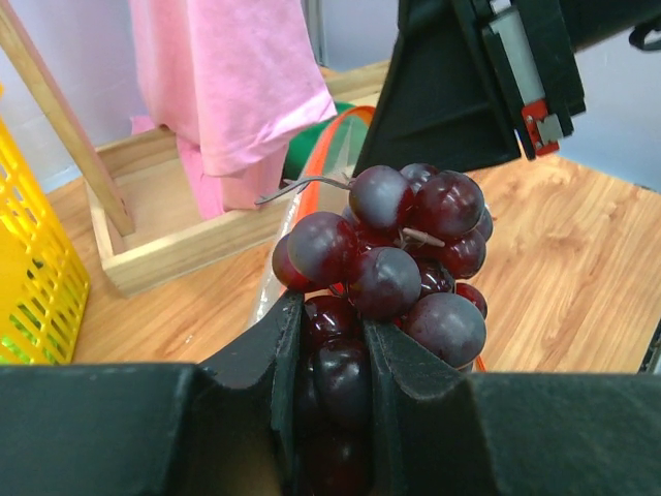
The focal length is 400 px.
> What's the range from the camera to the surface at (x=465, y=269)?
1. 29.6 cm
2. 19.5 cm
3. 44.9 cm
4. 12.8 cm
4
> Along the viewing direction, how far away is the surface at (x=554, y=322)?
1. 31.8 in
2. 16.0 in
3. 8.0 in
2
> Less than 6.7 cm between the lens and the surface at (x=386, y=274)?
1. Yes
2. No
2
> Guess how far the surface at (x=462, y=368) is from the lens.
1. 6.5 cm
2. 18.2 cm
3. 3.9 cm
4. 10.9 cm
4
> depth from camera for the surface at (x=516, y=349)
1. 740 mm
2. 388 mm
2
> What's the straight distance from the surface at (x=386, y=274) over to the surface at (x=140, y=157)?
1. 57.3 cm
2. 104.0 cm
1
